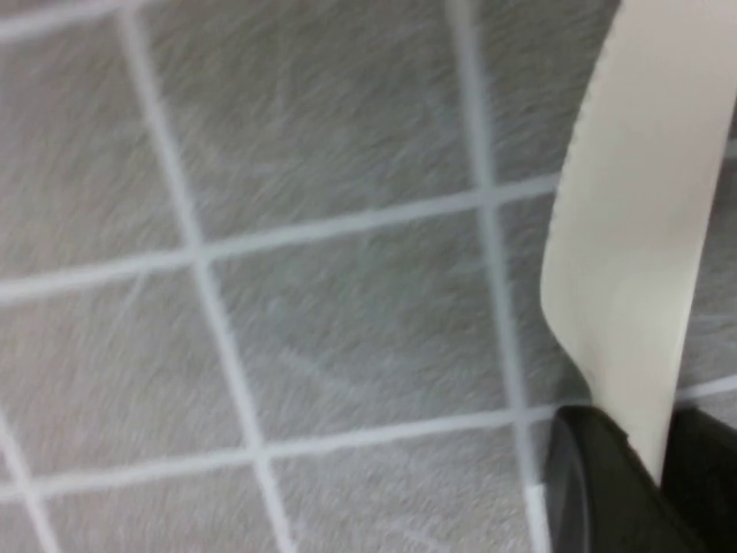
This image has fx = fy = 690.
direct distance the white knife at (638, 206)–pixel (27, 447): 12.3 centimeters
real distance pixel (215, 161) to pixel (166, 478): 6.6 centimeters
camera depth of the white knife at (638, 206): 11.5 centimeters
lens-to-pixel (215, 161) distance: 11.6 centimeters
